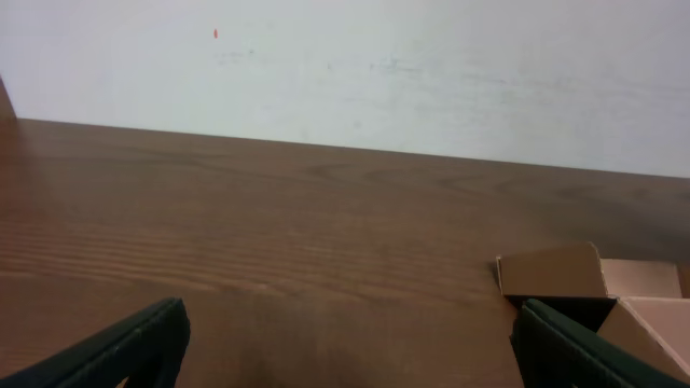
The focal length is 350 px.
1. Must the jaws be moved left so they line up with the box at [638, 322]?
No
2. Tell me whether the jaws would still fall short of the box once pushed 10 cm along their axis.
No
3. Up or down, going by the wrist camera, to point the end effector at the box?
It has to go down to point at the box.
